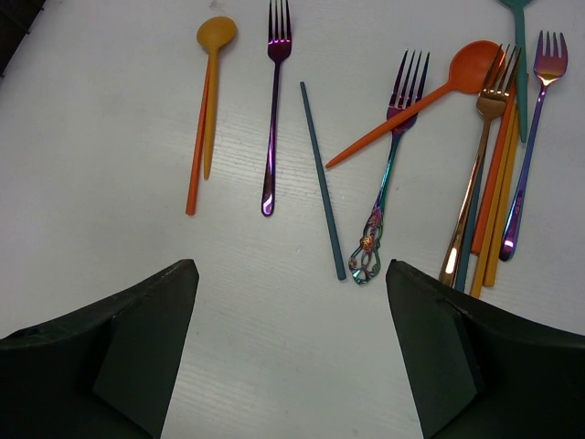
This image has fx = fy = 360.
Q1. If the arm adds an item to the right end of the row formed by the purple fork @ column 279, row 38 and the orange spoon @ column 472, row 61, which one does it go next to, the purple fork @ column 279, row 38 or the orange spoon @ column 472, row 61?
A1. the orange spoon

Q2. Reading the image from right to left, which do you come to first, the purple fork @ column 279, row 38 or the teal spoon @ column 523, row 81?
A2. the teal spoon

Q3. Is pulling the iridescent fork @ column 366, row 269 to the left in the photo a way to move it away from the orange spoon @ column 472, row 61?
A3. yes

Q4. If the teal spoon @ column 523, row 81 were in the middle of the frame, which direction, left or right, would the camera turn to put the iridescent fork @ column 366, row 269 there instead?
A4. left

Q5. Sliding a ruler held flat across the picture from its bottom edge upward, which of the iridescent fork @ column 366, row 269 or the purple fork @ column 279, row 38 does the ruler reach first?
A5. the iridescent fork

